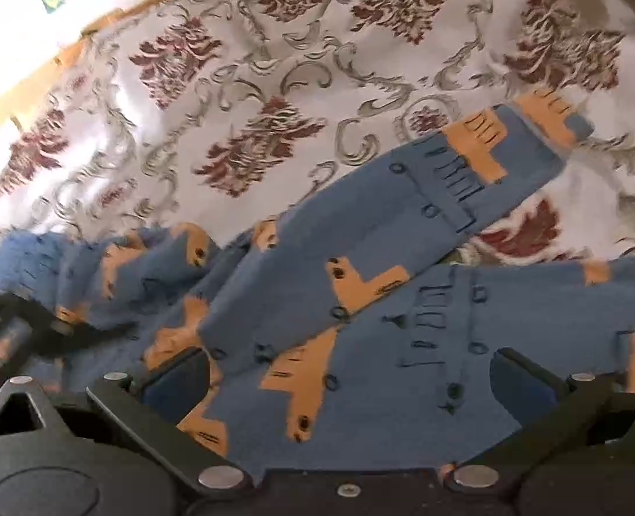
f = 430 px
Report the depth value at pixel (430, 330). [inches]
The range from the camera to pixel (430, 330) is 8.9 in.

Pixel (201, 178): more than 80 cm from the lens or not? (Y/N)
N

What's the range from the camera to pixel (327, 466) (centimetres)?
In this image, the depth of pixel (327, 466) is roughly 20.0 cm.

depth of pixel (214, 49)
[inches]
The distance between the lens and pixel (214, 49) is 24.2 in.

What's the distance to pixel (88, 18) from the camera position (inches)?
The range from the camera to pixel (88, 18) is 34.4 in.

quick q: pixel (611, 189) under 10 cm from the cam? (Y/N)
N

